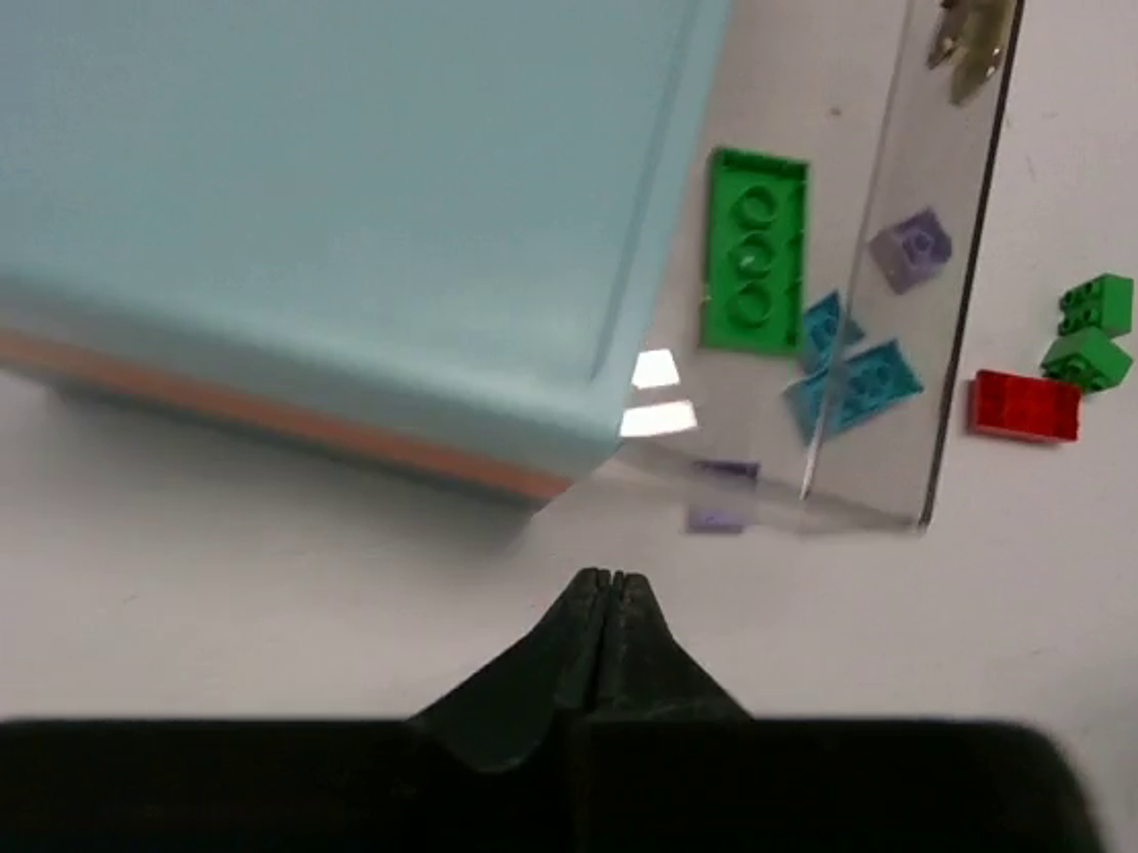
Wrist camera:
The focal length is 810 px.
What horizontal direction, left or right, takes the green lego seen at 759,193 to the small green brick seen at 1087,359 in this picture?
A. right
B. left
A

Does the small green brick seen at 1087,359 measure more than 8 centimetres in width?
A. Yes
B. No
B

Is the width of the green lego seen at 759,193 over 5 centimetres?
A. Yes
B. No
B

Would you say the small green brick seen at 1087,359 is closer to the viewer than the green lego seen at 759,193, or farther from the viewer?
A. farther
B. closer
A

